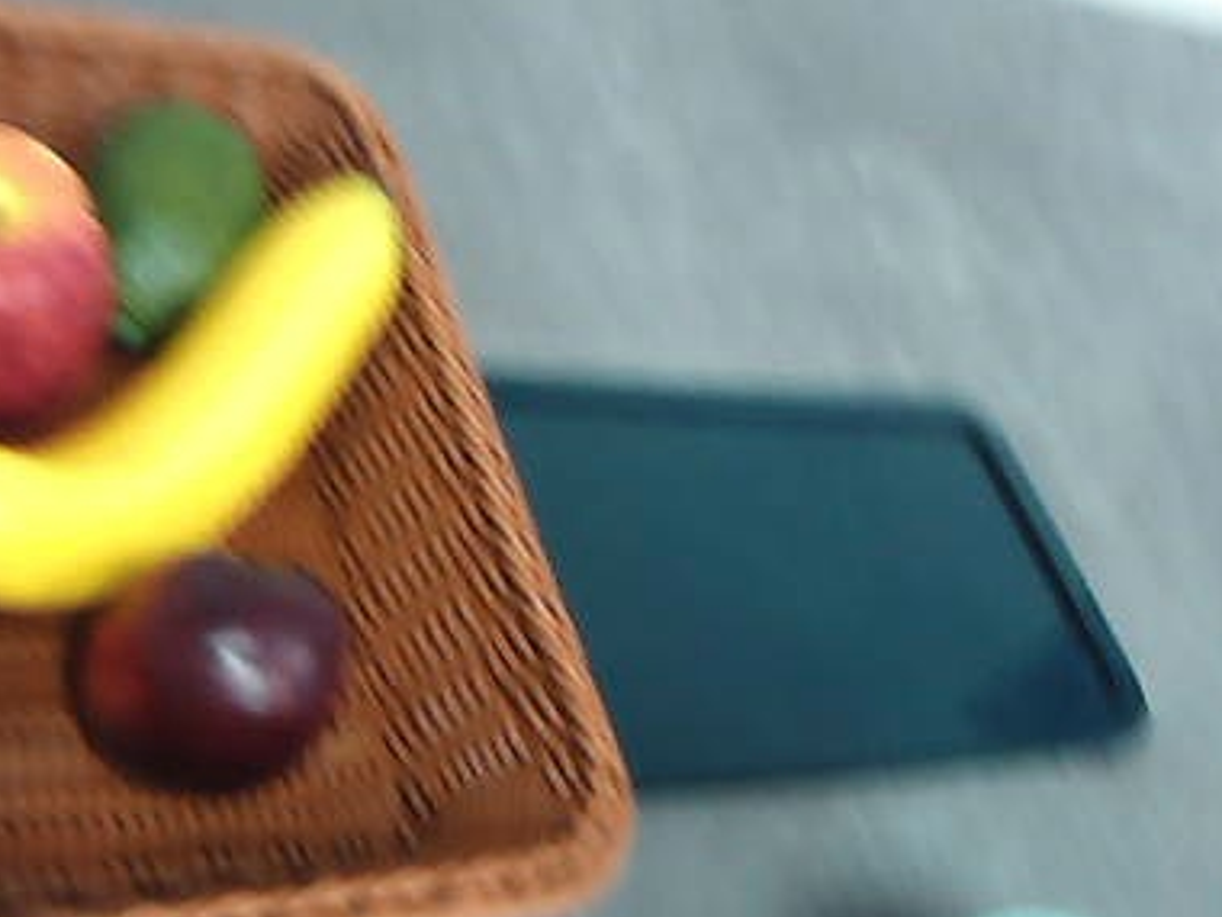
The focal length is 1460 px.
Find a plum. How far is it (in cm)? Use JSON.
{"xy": [210, 670], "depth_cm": 32.7}
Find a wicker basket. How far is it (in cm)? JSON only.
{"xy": [467, 822], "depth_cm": 37.7}
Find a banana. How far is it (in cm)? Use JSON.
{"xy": [133, 429], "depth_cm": 37.5}
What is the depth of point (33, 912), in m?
0.340
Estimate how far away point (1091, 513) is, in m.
0.607
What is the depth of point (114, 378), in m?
0.414
